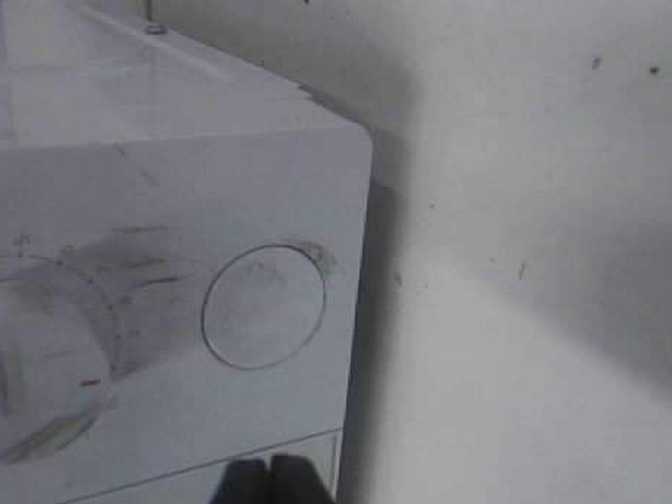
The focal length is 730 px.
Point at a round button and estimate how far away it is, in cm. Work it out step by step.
Position in the image: (262, 310)
Endpoints: (216, 354), (310, 260)
Size in pixels = sqrt((310 - 216)^2 + (354 - 260)^2) = 133 px
True size: about 3.4 cm
Distance = focal length * true size / size in pixels = 730 * 3.4 / 133 = 18.7 cm
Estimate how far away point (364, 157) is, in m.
0.184
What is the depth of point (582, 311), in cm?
15.3
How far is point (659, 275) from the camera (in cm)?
13.6
